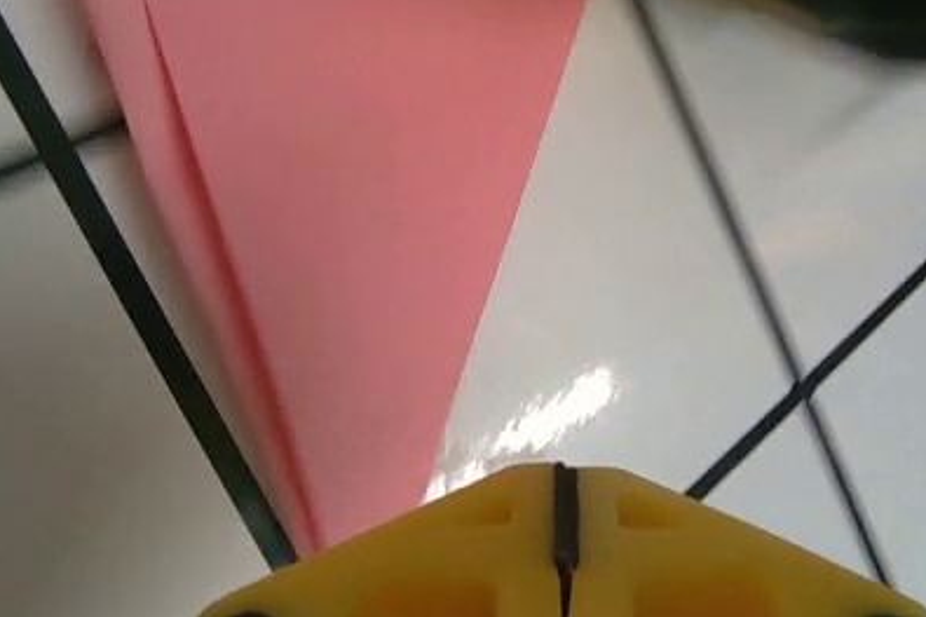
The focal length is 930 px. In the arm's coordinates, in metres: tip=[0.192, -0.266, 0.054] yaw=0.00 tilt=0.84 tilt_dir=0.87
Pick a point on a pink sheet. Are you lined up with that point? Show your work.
Pink sheet: at (336, 52)
Spot straight below the gripper: (361, 449)
Gap right in the image ≈ -0.006 m
Gap up in the image ≈ 0.058 m
Image right, in the arm's axes = (cos(yaw), sin(yaw)) = (cos(0.00), sin(0.00)) = (1.000, 0.000)
Image up, in the arm's axes = (-sin(yaw), cos(yaw)) = (0.000, 1.000)
Move = gap right * image right + gap up * image up = -0.006 * (1.000, 0.000) + 0.058 * (0.000, 1.000) = (-0.006, 0.058) m
New position = tip + move = (0.192, -0.266) + (-0.006, 0.058) = (0.186, -0.208) m
Distance to move = sqrt((-0.006)^2 + 0.058^2) = 0.058 m
Lined up (within 0.02 m)? 0.058 >= 0.02, so no
